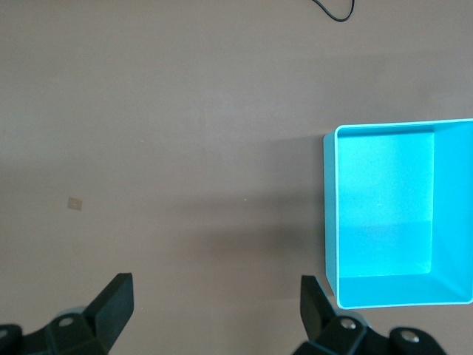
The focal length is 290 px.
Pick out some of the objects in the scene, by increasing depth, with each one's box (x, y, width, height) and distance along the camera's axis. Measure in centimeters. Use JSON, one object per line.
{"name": "blue plastic bin", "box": [324, 119, 149, 190], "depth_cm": 57.7}
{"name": "small brown square", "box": [67, 197, 15, 14], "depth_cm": 58.9}

